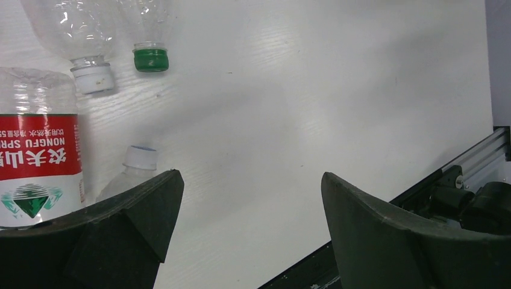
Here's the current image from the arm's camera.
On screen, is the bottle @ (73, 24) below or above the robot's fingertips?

In the photo, the bottle @ (73, 24) is above the robot's fingertips.

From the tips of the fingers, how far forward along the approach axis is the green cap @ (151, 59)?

Along the tool axis, the green cap @ (151, 59) sits beyond the tool tip by 0.140 m.

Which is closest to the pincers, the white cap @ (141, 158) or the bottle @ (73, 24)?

From the fingertips, the nearer of the white cap @ (141, 158) and the bottle @ (73, 24) is the white cap.

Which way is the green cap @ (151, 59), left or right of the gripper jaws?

Measured against the claw, the green cap @ (151, 59) lies left.

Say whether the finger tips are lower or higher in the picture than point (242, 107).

The finger tips are lower in the picture.

